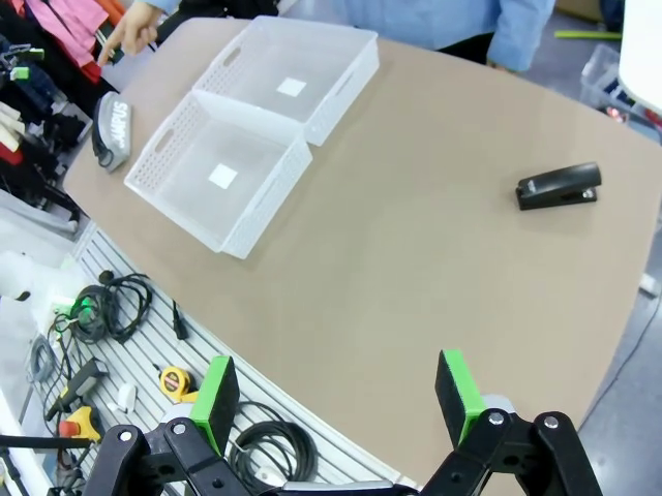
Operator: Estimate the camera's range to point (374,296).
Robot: 48.0 cm
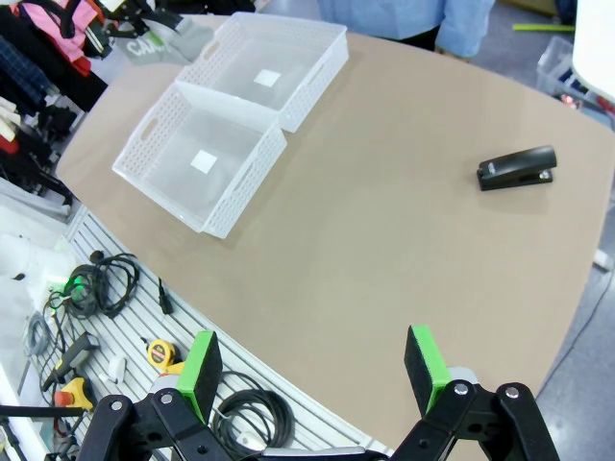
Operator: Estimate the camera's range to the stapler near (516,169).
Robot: 40.1 cm
